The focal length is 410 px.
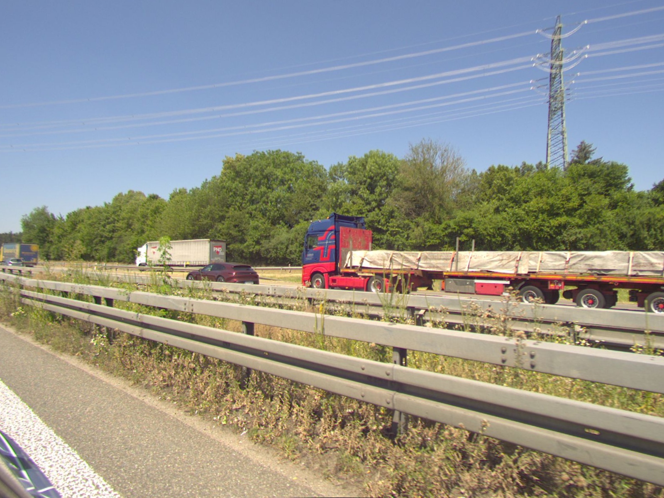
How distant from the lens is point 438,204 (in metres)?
46.4

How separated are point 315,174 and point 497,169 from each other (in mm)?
31553

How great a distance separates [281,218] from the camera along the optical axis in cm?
6664

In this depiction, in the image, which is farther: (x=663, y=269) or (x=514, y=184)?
(x=514, y=184)

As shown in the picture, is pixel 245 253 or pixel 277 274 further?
pixel 245 253

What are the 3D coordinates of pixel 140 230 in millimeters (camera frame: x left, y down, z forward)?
(36555, -3331, 79738)

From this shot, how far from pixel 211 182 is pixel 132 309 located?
59271 mm

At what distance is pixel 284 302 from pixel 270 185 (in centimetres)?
5754

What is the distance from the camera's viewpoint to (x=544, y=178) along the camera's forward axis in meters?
40.9

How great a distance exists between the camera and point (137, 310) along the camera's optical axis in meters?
9.33

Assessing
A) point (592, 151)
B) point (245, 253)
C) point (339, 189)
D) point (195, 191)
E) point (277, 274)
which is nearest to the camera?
point (277, 274)

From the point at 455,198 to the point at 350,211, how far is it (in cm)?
1249

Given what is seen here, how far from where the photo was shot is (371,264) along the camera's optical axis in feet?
66.1

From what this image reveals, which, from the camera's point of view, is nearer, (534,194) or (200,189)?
(534,194)

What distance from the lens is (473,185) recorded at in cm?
4941

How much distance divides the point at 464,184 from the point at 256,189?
32163 millimetres

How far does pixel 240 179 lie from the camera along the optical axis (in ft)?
221

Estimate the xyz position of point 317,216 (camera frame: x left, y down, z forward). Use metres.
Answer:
(2.00, -4.51, 58.74)

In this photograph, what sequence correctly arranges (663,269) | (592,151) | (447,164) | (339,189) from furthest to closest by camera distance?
1. (592,151)
2. (339,189)
3. (447,164)
4. (663,269)

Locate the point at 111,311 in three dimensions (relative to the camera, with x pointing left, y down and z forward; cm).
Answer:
(459, 126, 873)

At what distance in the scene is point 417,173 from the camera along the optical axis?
46.4 m

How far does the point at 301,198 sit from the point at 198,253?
678 inches

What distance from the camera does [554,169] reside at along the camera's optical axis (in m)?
40.7
